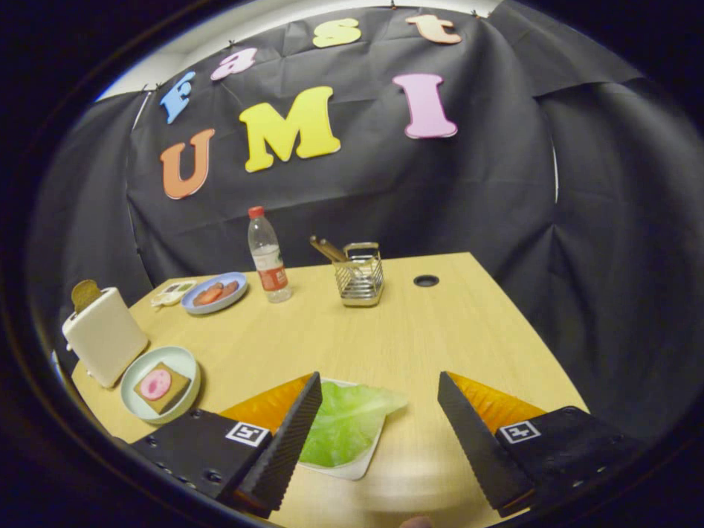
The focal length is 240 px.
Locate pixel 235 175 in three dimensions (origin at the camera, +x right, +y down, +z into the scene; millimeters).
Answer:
(-446, -373, 759)

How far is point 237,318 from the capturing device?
0.469 metres

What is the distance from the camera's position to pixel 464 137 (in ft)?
1.921

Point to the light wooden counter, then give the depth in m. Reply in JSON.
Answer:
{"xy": [405, 340], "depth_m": 0.336}

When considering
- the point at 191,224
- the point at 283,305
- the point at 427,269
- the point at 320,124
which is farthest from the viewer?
the point at 191,224

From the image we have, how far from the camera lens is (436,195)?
0.689 m

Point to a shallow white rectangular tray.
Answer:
(362, 462)

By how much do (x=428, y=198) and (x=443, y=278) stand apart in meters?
0.335

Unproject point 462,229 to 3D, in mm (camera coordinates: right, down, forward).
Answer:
(355, -132, 716)

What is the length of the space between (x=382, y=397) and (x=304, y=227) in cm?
67.5

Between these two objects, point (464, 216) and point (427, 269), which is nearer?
point (427, 269)

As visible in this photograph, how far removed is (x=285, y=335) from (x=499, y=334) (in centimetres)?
35.4

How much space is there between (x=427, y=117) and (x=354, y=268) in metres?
0.591

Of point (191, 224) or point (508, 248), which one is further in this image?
point (191, 224)

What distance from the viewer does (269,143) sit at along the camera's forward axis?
702 millimetres

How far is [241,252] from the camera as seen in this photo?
0.859 meters

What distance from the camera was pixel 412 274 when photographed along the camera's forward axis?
55.5 cm

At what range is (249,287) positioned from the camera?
2.037 feet

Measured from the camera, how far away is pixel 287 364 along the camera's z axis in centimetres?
32.0
